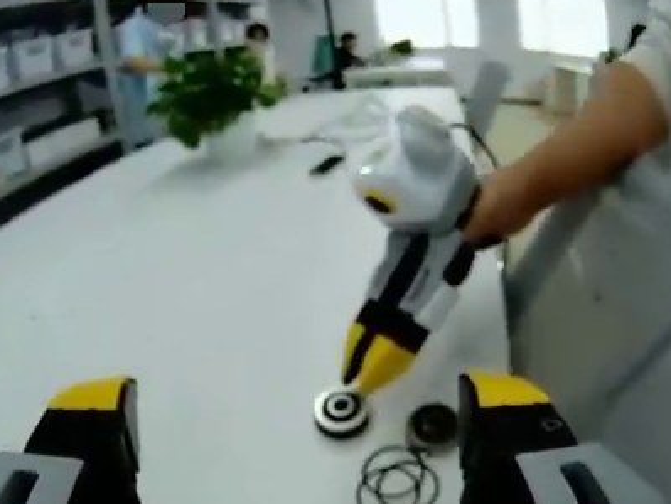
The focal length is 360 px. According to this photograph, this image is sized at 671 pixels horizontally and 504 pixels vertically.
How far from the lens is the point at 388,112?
3.999 feet

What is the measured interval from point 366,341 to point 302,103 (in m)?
1.55

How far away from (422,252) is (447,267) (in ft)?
0.13

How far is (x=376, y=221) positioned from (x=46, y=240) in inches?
27.17

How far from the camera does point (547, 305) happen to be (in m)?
0.33

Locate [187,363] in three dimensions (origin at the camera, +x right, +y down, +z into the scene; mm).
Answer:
(-143, 114, 325)

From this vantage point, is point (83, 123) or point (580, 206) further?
point (83, 123)

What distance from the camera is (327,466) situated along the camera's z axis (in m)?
0.23

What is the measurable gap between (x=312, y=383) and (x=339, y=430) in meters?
0.07

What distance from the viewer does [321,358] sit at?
32.7 centimetres

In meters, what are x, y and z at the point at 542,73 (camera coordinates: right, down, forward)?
(3.049, -2.409, 4.056)

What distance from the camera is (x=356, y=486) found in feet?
0.71

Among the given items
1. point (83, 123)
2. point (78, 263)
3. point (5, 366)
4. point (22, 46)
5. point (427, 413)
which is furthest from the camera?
point (83, 123)

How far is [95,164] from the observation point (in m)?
2.39

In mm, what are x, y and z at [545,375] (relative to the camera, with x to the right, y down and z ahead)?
(207, 124, 294)

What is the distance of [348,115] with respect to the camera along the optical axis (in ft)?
3.94

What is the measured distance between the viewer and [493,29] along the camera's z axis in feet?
12.98

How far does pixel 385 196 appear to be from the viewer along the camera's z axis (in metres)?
0.24

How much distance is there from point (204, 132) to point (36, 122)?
222.2 cm

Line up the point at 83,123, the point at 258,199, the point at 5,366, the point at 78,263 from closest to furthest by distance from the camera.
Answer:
1. the point at 5,366
2. the point at 78,263
3. the point at 258,199
4. the point at 83,123

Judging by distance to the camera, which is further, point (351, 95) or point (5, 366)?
point (351, 95)

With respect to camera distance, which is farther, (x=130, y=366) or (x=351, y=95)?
(x=351, y=95)

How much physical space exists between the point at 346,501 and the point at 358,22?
5.47m
